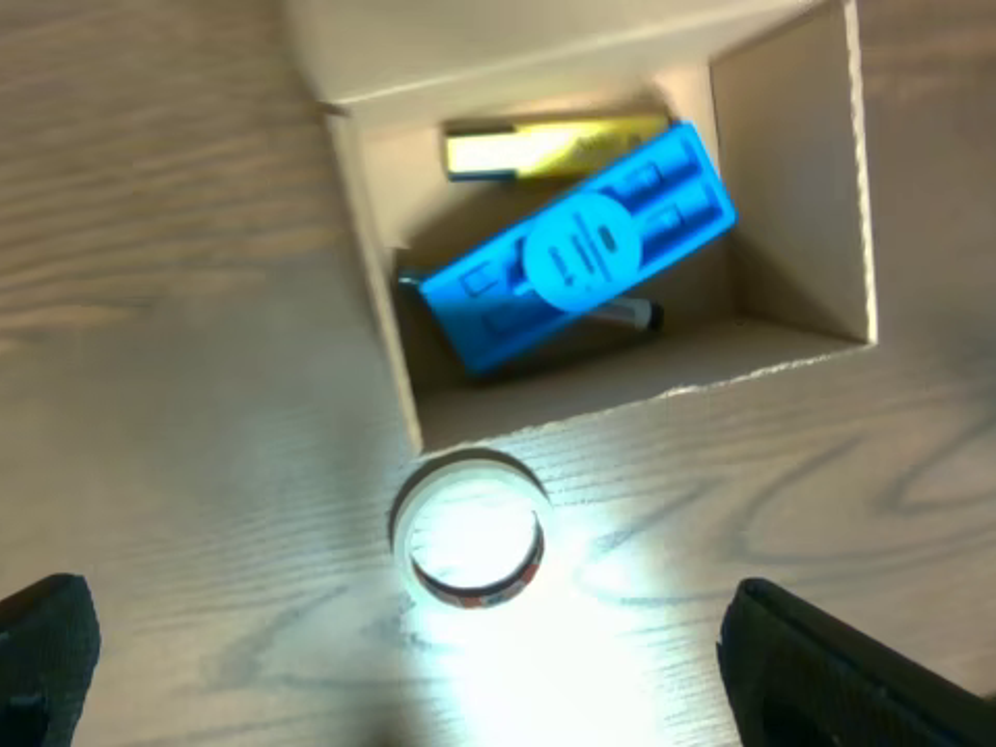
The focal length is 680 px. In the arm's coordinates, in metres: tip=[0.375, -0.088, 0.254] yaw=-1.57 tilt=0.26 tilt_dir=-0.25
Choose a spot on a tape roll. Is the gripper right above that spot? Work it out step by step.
Tape roll: pixel (488, 474)
Going straight down, the gripper lands at: (368, 338)
Gap right in the picture ≈ 0.064 m
Gap up in the picture ≈ -0.072 m
Picture right, in the arm's axes = (cos(yaw), sin(yaw)) = (cos(-1.57), sin(-1.57)) = (0.001, -1.000)
Picture up, in the arm's axes = (-sin(yaw), cos(yaw)) = (1.000, 0.001)
Move = gap right × picture right + gap up × picture up = 0.064 × (0.001, -1.000) + (-0.072) × (1.000, 0.001) = (-0.072, -0.064) m
New position = tip + move = (0.375, -0.088) + (-0.072, -0.064) = (0.303, -0.152) m
Distance to move = √((-0.072)² + (-0.064)²) = 0.096 m
Lined up (within 0.02 m)? 0.096 ≥ 0.02, so no
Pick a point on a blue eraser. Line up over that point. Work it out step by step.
Blue eraser: pixel (650, 208)
Going straight down, the gripper lands at: (368, 338)
Gap right in the picture ≈ 0.127 m
Gap up in the picture ≈ 0.067 m
Picture right, in the arm's axes = (cos(yaw), sin(yaw)) = (cos(-1.57), sin(-1.57)) = (0.001, -1.000)
Picture up, in the arm's axes = (-sin(yaw), cos(yaw)) = (1.000, 0.001)
Move = gap right × picture right + gap up × picture up = 0.127 × (0.001, -1.000) + 0.067 × (1.000, 0.001) = (0.067, -0.127) m
New position = tip + move = (0.375, -0.088) + (0.067, -0.127) = (0.442, -0.215) m
Distance to move = √(0.067² + (-0.127)²) = 0.144 m
Lined up before moving (within 0.02 m)? 0.144 ≥ 0.02, so no
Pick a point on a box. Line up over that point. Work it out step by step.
Box: pixel (413, 63)
Going straight down, the gripper lands at: (368, 338)
Gap right in the picture ≈ 0.014 m
Gap up in the picture ≈ 0.112 m
Picture right, in the arm's axes = (cos(yaw), sin(yaw)) = (cos(-1.57), sin(-1.57)) = (0.001, -1.000)
Picture up, in the arm's axes = (-sin(yaw), cos(yaw)) = (1.000, 0.001)
Move = gap right × picture right + gap up × picture up = 0.014 × (0.001, -1.000) + 0.112 × (1.000, 0.001) = (0.112, -0.014) m
New position = tip + move = (0.375, -0.088) + (0.112, -0.014) = (0.487, -0.102) m
Distance to move = √(0.112² + (-0.014)²) = 0.113 m
Lined up before moving (within 0.02 m)? 0.113 ≥ 0.02, so no
